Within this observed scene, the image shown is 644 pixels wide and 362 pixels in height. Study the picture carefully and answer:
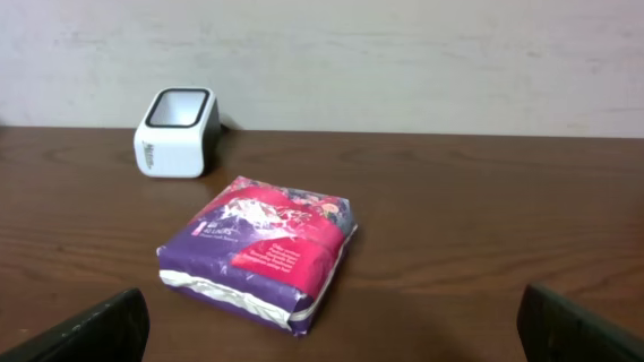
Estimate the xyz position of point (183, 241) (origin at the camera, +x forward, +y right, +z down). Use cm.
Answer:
(29.0, -10.9, 4.8)

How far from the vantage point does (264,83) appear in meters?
0.575

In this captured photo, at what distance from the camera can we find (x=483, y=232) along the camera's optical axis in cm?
37.7

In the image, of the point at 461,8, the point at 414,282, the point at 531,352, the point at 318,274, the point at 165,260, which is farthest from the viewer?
the point at 461,8

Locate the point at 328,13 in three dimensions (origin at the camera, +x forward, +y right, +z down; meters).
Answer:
(0.519, 0.010, -0.236)

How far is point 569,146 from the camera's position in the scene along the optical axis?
1.809 ft

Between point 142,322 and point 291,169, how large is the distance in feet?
1.343

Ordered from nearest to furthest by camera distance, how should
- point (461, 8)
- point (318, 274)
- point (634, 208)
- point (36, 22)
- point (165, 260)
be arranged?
point (318, 274), point (165, 260), point (634, 208), point (461, 8), point (36, 22)

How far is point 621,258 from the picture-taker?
34.2cm

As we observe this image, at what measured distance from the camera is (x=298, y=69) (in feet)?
1.841

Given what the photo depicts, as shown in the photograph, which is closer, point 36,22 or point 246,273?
point 246,273

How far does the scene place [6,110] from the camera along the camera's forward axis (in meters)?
0.629

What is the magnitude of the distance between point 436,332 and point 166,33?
21.05 inches

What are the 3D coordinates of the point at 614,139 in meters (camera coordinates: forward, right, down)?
(0.569, 0.463, -0.065)

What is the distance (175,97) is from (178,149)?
0.093 meters

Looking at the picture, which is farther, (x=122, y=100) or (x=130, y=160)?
(x=122, y=100)

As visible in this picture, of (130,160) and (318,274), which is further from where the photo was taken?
(130,160)

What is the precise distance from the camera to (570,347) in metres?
0.075

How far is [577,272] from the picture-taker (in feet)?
1.071

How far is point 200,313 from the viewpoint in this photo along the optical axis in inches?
11.53

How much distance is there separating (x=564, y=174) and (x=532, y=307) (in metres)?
0.475

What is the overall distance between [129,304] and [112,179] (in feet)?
1.497

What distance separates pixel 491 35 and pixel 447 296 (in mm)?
395
